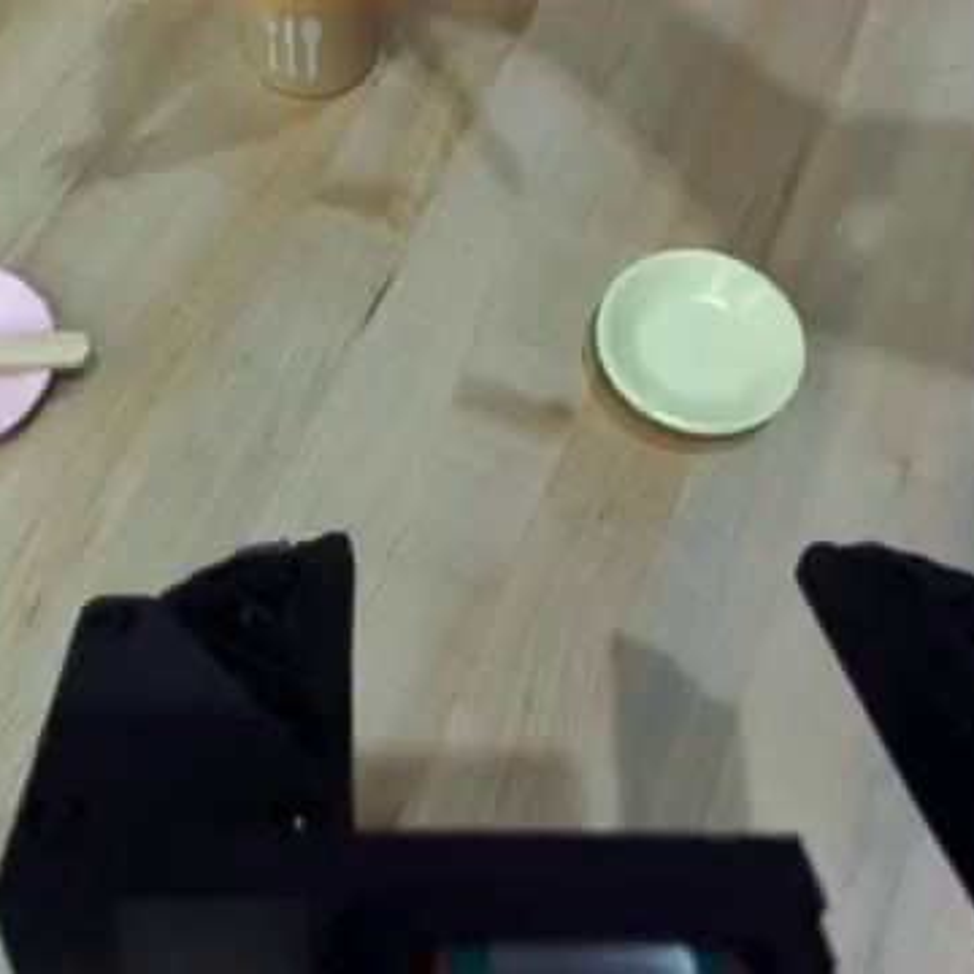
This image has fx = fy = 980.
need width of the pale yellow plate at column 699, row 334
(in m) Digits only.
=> 0.079
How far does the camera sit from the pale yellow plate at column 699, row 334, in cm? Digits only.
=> 38.5
